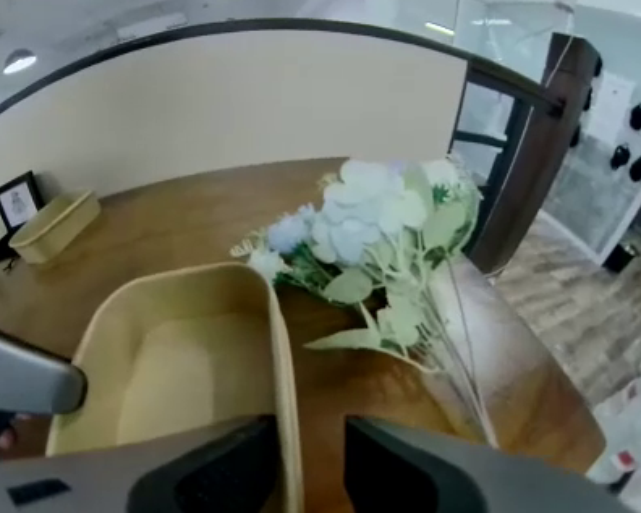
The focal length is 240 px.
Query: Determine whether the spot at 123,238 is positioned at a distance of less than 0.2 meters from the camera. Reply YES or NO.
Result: NO
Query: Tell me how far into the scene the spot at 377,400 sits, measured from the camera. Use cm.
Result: 13.6 centimeters
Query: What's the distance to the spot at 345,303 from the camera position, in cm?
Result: 18.3 centimeters
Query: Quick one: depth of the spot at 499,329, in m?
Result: 0.179 meters
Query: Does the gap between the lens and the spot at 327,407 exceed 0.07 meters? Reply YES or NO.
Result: YES
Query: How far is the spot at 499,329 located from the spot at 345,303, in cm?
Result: 13.9 centimeters
